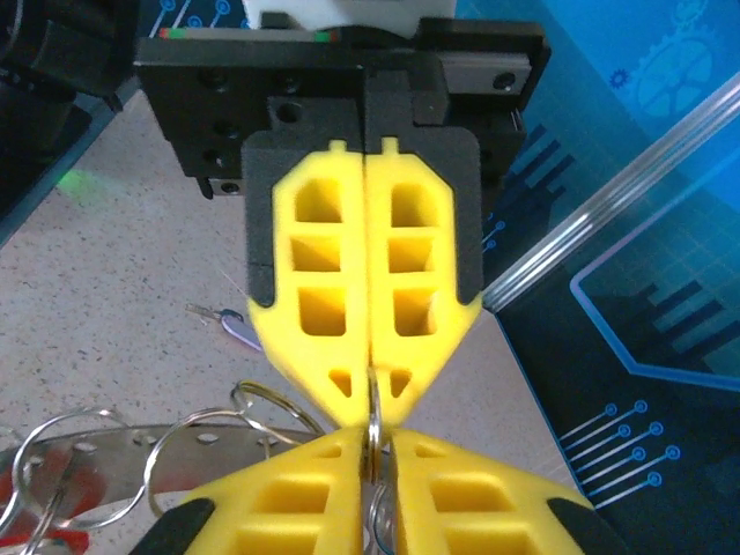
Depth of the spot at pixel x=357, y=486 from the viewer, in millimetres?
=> 68 millimeters.
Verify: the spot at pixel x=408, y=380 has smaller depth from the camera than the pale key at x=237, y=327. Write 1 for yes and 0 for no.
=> 1
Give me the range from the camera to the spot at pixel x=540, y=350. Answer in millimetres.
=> 830 millimeters.
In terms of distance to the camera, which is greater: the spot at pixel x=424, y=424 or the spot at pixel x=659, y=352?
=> The spot at pixel x=659, y=352.
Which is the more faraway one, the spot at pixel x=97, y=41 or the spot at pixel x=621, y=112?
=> The spot at pixel x=621, y=112.
